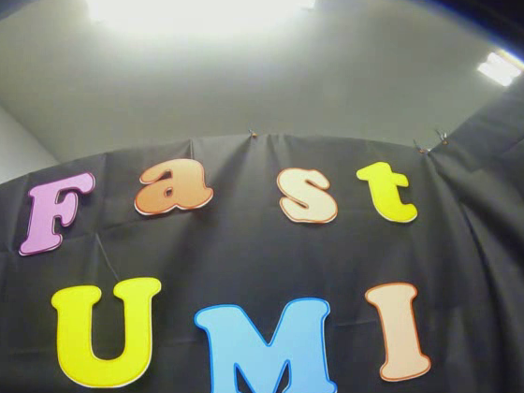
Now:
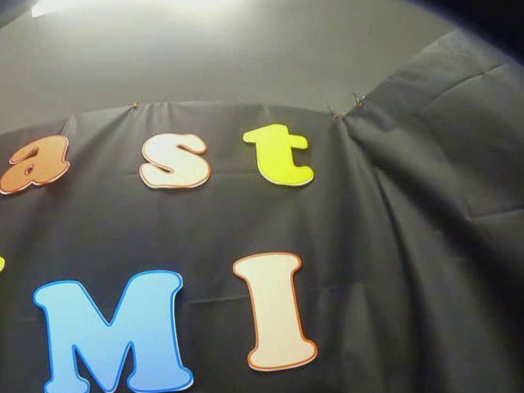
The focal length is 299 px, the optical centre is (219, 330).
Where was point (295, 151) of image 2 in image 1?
[399, 188]
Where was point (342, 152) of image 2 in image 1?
[433, 188]
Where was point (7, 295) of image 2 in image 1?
[160, 315]
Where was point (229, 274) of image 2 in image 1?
[363, 301]
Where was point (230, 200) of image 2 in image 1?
[356, 234]
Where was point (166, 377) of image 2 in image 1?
[315, 389]
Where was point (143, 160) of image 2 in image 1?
[281, 194]
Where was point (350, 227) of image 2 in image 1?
[448, 259]
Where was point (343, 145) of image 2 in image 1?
[434, 181]
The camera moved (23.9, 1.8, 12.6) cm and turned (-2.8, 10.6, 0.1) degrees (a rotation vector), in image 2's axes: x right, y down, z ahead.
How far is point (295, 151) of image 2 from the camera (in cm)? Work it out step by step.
Match in image 1: (399, 188)
Lens distortion: too large to triangulate
Depth by eye ≈ 73.7 cm
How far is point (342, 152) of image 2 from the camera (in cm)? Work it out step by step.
Match in image 1: (433, 188)
Lens distortion: too large to triangulate
Depth by eye ≈ 72.9 cm
